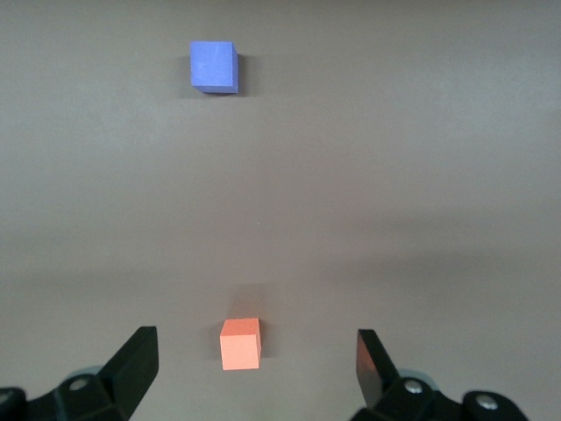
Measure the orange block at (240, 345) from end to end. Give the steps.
Physical size ≈ 8.3 cm
Opposite edges: (239, 318), (241, 369)
Size in the image = √((241 - 239)² + (369 - 318)²) = 51 px
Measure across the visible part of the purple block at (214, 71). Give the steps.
Physical size ≈ 7.0 cm
Opposite edges: (214, 41), (214, 93)
Size in the image = 93 - 41 = 52 px
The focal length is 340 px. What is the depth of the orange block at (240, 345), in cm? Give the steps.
Distance from the camera = focal length × physical size / size in the image = 340 × 8.3 / 51 = 55.3 cm
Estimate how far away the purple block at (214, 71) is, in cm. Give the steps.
Distance from the camera = focal length × physical size / size in the image = 340 × 7.0 / 52 = 45.8 cm
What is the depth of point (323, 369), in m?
0.63
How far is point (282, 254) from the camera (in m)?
0.59
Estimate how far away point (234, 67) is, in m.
0.49
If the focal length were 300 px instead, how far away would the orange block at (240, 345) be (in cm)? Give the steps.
Distance from the camera = focal length × physical size / size in the image = 300 × 8.3 / 51 = 48.8 cm
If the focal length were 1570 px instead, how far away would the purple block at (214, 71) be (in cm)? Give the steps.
Distance from the camera = focal length × physical size / size in the image = 1570 × 7.0 / 52 = 211.3 cm
